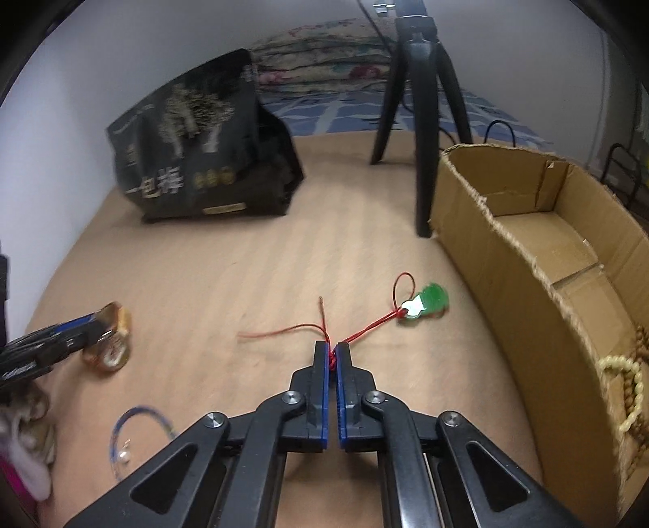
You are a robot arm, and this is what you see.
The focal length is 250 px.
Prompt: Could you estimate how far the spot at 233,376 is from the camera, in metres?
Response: 0.123 m.

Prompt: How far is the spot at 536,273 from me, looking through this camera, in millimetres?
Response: 64 mm.

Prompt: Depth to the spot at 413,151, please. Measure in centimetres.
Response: 26.8 cm.

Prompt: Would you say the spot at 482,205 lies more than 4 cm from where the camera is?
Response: Yep.

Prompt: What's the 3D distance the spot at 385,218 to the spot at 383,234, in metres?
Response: 0.021 m.

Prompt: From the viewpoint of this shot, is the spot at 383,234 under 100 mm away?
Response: Nope.

